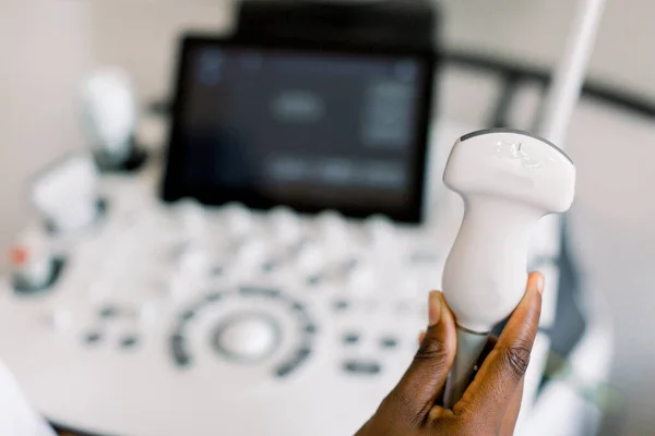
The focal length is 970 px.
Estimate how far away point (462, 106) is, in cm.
126.7
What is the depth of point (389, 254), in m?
0.945
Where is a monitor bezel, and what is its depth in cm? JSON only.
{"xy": [302, 206], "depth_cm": 99.8}
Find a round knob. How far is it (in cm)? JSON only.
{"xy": [247, 337], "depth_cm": 83.5}
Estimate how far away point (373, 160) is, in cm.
98.7
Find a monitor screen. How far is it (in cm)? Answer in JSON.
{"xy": [301, 128], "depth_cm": 99.9}
